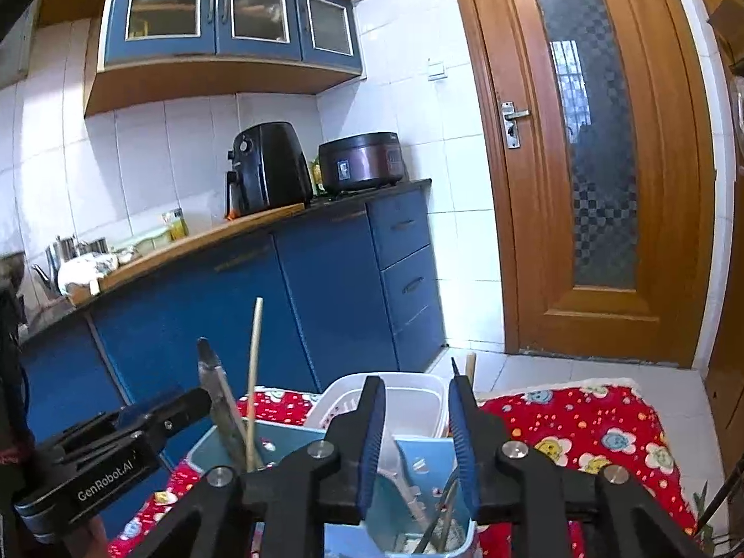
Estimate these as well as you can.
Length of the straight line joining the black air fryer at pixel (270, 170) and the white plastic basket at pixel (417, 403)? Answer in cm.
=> Straight-line distance, the black air fryer at pixel (270, 170) to the white plastic basket at pixel (417, 403): 85 centimetres.
